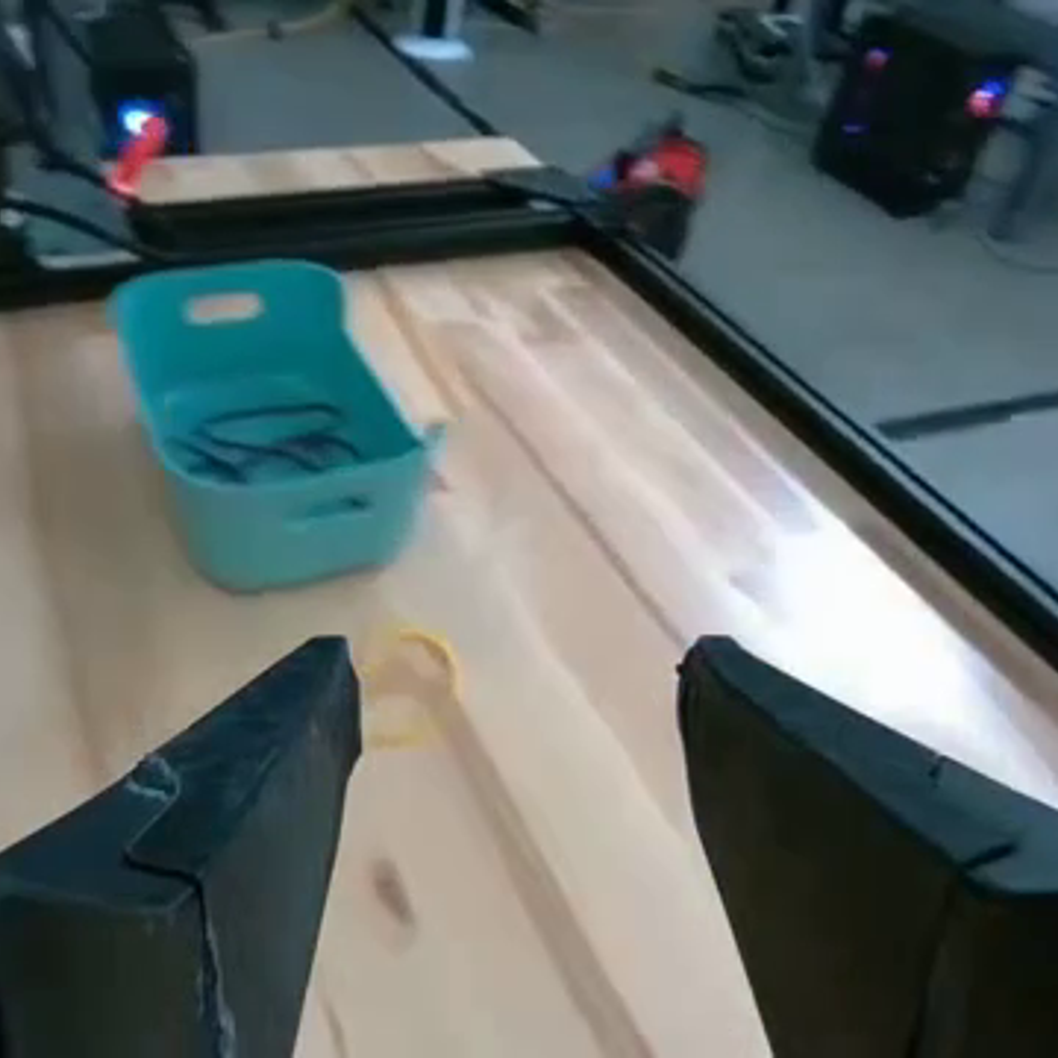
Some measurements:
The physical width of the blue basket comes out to 10.0 cm.
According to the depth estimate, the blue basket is 44.7 cm from the camera.
